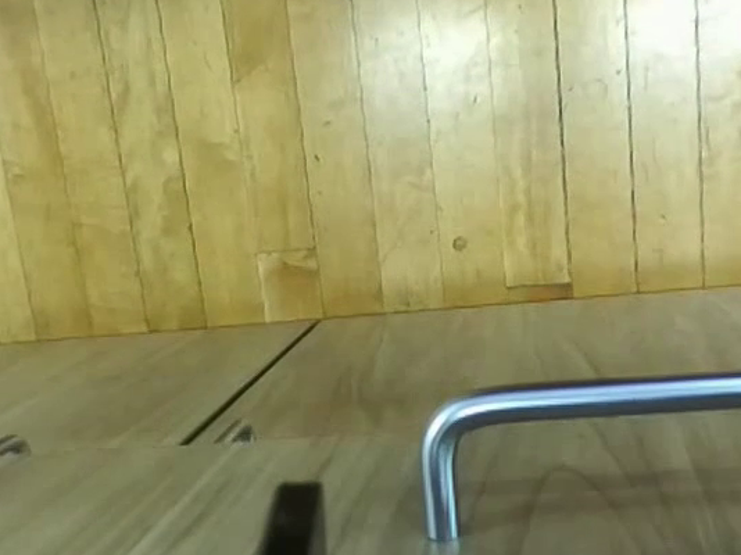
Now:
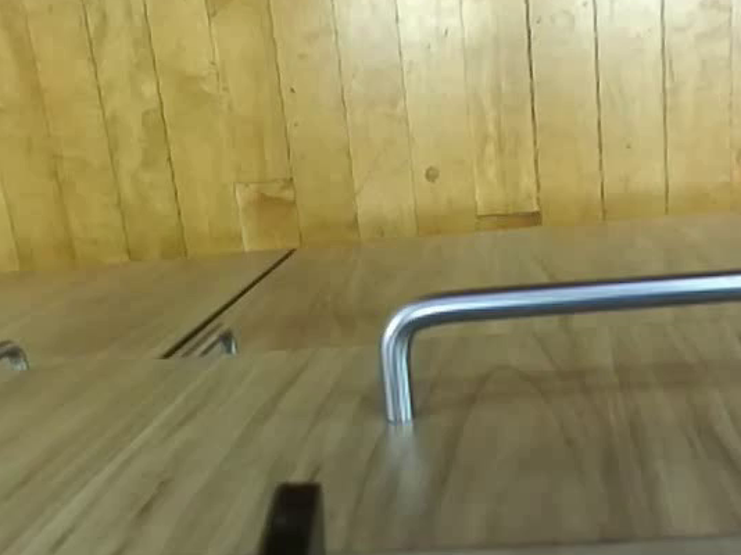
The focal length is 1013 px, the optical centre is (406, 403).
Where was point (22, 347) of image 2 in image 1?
[27, 436]
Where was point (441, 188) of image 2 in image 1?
[469, 257]
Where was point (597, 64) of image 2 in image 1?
[630, 133]
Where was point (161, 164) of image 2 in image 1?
[182, 232]
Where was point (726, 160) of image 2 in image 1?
out of view
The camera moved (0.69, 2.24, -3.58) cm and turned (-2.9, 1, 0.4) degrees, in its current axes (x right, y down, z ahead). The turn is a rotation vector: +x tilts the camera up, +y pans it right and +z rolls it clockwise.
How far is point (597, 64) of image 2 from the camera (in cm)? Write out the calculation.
Same point in image 1: (630, 133)
Lens distortion: small
Corrected for the turn = (630, 133) rotated by (2.9, -1, -0.4) degrees = (613, 77)
Shift in x = 613 − 597 = 16 px
Pixels from centre = 613 − 406 = 207 px
Depth = (focal length × move right − pixels from centre × move ahead) ÷ shift = (1013 × 0.69 − 207 × (-3.58)) ÷ 16 = (698.97 − (-741.06)) ÷ 16 = 1440.03 ÷ 16 = 90.0 cm
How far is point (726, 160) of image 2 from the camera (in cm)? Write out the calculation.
Same point in image 1: out of view, so can't triangulate
Estimated depth ≈ 91.7 cm
